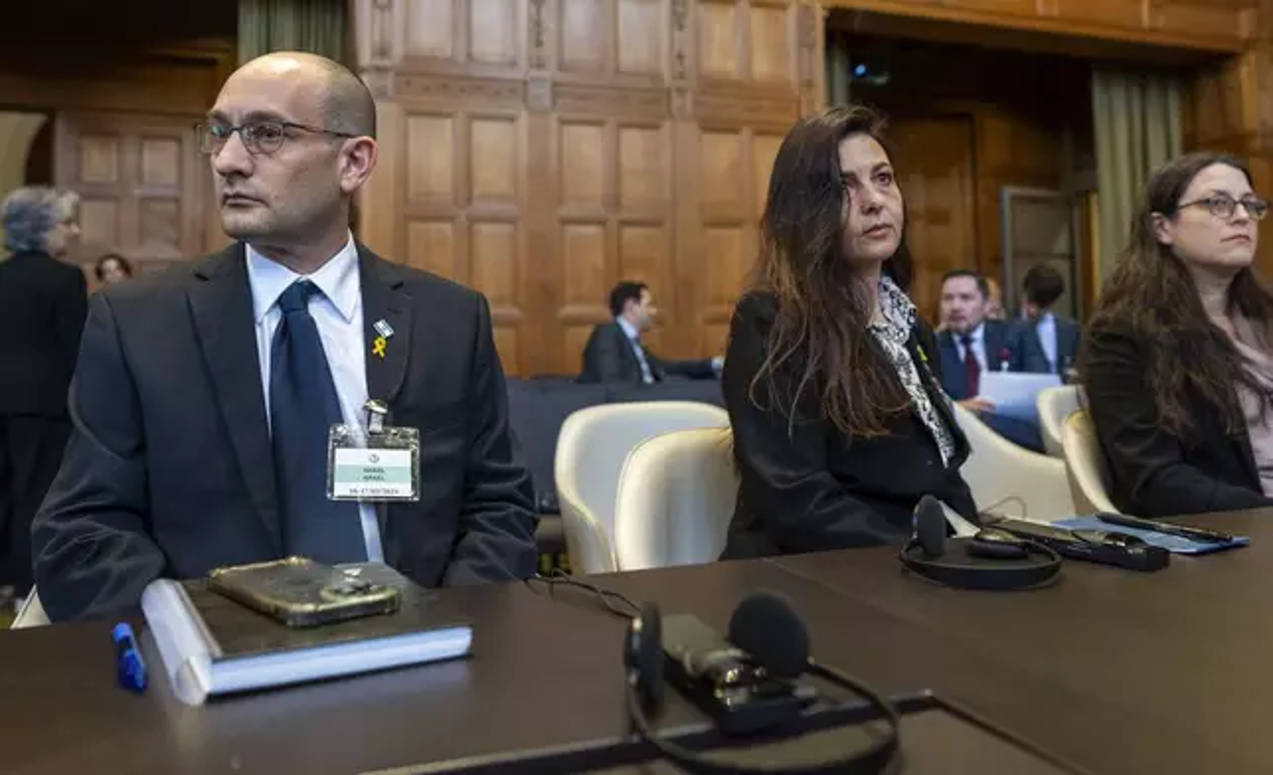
The man's eyeglasses @ 252,135: how long?
A. 11 cm
B. 17 cm
Answer:
B
the id badge on lanyard, width
A. 9 cm
B. 15 cm
Answer:
A
